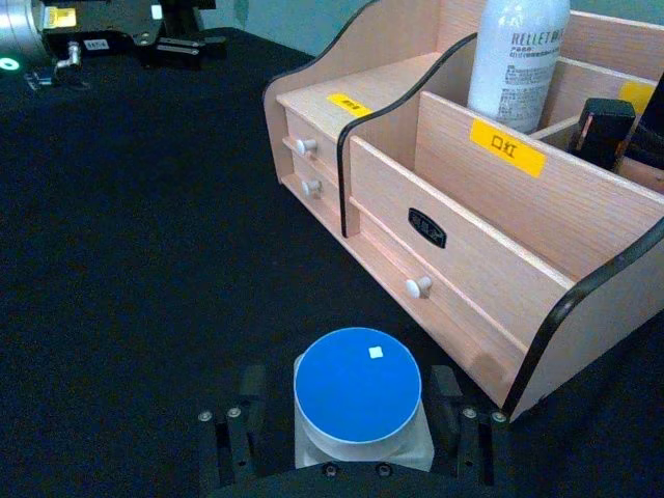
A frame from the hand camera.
**Question:** What's the distance between pixel (28,430) and pixel (165,64), in centimeters? A rough figure will do. Just the number.
**Answer:** 30

**Question:** Figure out whether pixel (649,193) or pixel (544,446) is nearer the camera.
**Answer:** pixel (649,193)

**Question:** Report the depth value at pixel (457,336). Measure in centimeters. A rough figure will do. Just the number.
**Answer:** 24

**Question:** hey which is further back, pixel (165,64) or pixel (28,430)
**Answer:** pixel (165,64)

**Question:** Pixel (457,336) is how far from pixel (517,398), in centimeters? A rough figure will do. Just the number.
**Answer:** 6

**Question:** Compare the depth of pixel (517,398) and pixel (532,216). Which is farther?
**Answer:** pixel (532,216)

